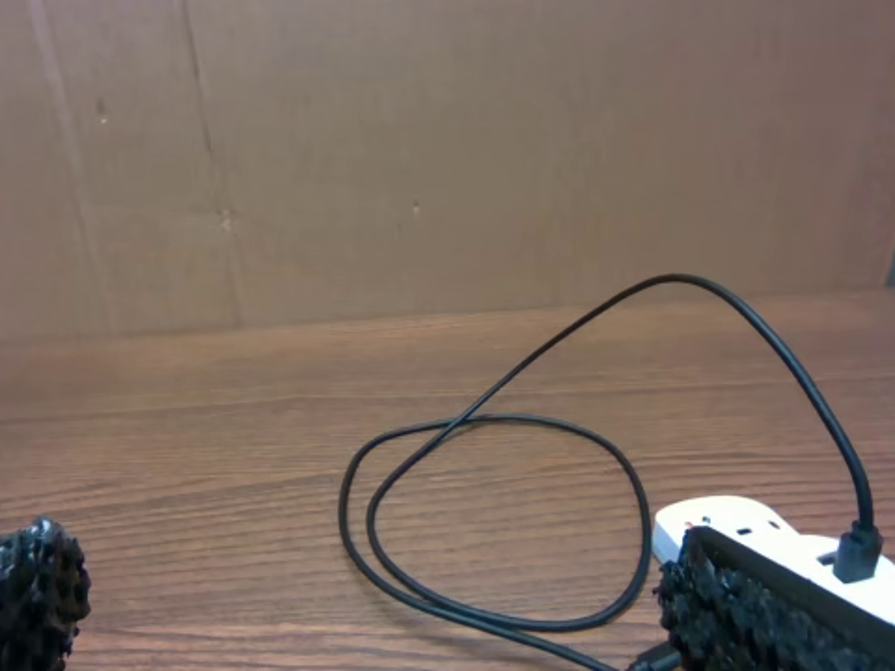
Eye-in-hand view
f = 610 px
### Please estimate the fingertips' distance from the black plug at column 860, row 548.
9.2 inches

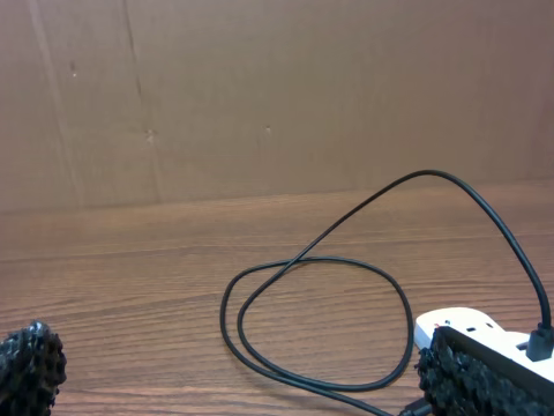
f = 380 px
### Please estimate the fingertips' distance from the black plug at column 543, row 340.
9.2 inches

